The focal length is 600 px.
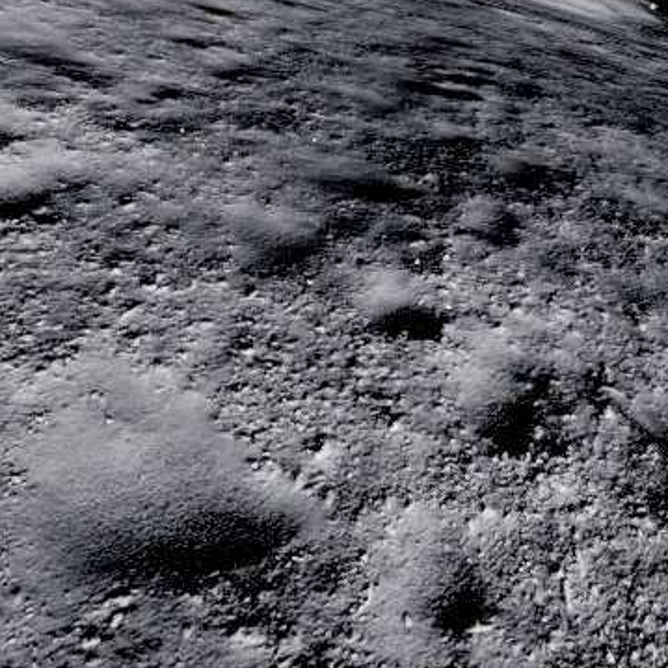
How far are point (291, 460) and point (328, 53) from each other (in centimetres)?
796

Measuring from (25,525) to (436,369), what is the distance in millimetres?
2899

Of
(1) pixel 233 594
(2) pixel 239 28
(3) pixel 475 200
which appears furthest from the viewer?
(2) pixel 239 28

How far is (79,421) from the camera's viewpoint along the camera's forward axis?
344cm

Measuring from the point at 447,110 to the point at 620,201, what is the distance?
2680mm

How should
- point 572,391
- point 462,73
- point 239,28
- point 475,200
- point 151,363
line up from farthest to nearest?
point 462,73, point 239,28, point 475,200, point 572,391, point 151,363

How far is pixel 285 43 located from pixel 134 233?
242 inches

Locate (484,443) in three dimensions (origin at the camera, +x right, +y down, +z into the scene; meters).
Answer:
(0.98, 0.70, 4.30)

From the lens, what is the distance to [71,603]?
2853 mm

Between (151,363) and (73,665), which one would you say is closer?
(73,665)

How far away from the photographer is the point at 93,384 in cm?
362

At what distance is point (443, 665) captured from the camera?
130 inches

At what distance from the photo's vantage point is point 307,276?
4.90 meters

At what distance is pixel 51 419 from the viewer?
3388 mm

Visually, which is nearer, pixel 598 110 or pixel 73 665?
pixel 73 665

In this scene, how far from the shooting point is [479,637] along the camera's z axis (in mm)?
3440

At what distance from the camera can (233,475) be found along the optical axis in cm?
355

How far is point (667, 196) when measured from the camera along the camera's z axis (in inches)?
345

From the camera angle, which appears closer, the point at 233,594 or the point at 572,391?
the point at 233,594

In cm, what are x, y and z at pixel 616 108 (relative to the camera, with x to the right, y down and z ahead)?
(549, -447, 1186)

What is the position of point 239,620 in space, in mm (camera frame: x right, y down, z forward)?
(-480, 1356, 3083)

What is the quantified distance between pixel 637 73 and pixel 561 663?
16484 millimetres

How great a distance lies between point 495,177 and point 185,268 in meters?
4.44
